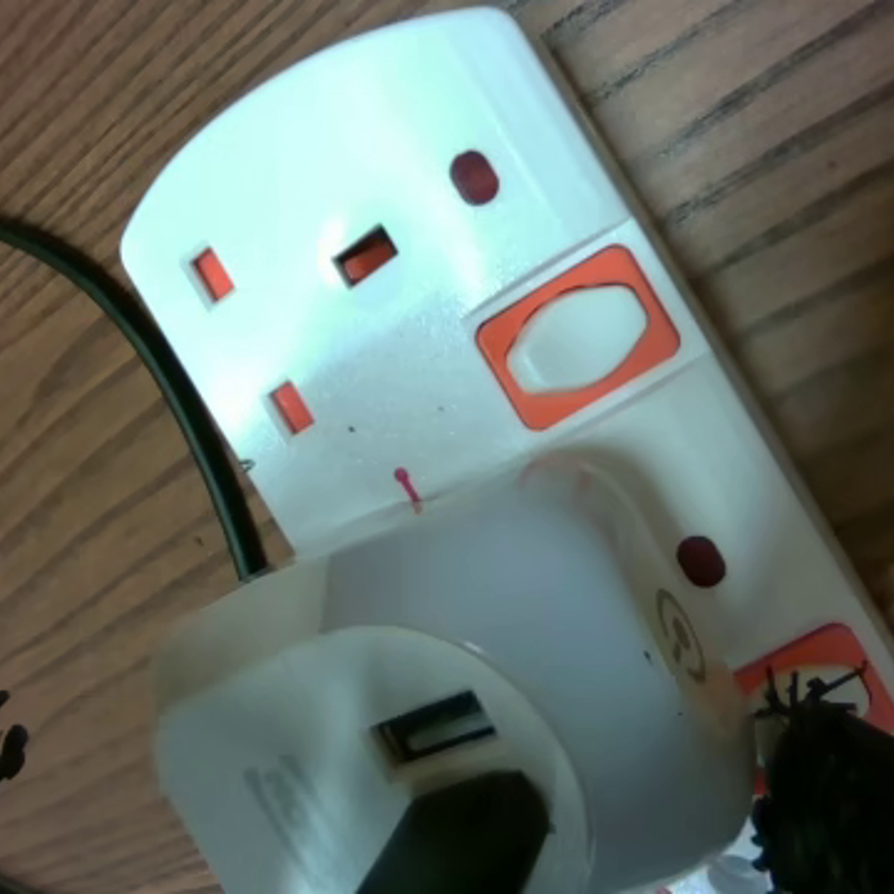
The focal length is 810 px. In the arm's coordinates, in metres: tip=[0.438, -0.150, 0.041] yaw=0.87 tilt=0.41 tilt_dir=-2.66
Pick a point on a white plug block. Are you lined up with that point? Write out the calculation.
White plug block: at (423, 671)
Where the gripper would land: (388, 739)
Offset right in the image ≈ 0.008 m
Offset up in the image ≈ 0.017 m
Image right, in the arm's axes = (cos(yaw), sin(yaw)) = (cos(0.87), sin(0.87)) = (0.645, 0.764)
Image up, in the arm's axes = (-sin(yaw), cos(yaw)) = (-0.764, 0.645)
Move = offset right × image right + offset up × image up = 0.008 × (0.645, 0.764) + 0.017 × (-0.764, 0.645) = (-0.008, 0.017) m
Goal = tip + move = (0.438, -0.150) + (-0.008, 0.017) = (0.430, -0.133) m
Length of the move = √((-0.008)² + 0.017²) = 0.019 m
Lined up (within 0.02 m)? 0.019 < 0.02, so yes
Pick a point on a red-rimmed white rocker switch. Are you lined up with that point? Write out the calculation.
Red-rimmed white rocker switch: at (579, 336)
Where the gripper would land: (388, 739)
Offset right in the image ≈ 0.014 m
Offset up in the image ≈ 0.045 m
Image right, in the arm's axes = (cos(yaw), sin(yaw)) = (cos(0.87), sin(0.87)) = (0.645, 0.764)
Image up, in the arm's axes = (-sin(yaw), cos(yaw)) = (-0.764, 0.645)
Move = offset right × image right + offset up × image up = 0.014 × (0.645, 0.764) + 0.045 × (-0.764, 0.645) = (-0.025, 0.040) m
Goal = tip + move = (0.438, -0.150) + (-0.025, 0.040) = (0.413, -0.110) m
Length of the move = √((-0.025)² + 0.040²) = 0.047 m
Lined up (within 0.02 m)? 0.047 ≥ 0.02, so no
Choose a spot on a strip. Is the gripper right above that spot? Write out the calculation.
Strip: at (346, 150)
Where the gripper would land: (388, 739)
Offset right in the image ≈ -0.015 m
Offset up in the image ≈ 0.067 m
Image right, in the arm's axes = (cos(yaw), sin(yaw)) = (cos(0.87), sin(0.87)) = (0.645, 0.764)
Image up, in the arm's axes = (-sin(yaw), cos(yaw)) = (-0.764, 0.645)
Move = offset right × image right + offset up × image up = -0.015 × (0.645, 0.764) + 0.067 × (-0.764, 0.645) = (-0.061, 0.032) m
Goal = tip + move = (0.438, -0.150) + (-0.061, 0.032) = (0.377, -0.118) m
Length of the move = √((-0.061)² + 0.032²) = 0.069 m
Lined up (within 0.02 m)? 0.069 ≥ 0.02, so no
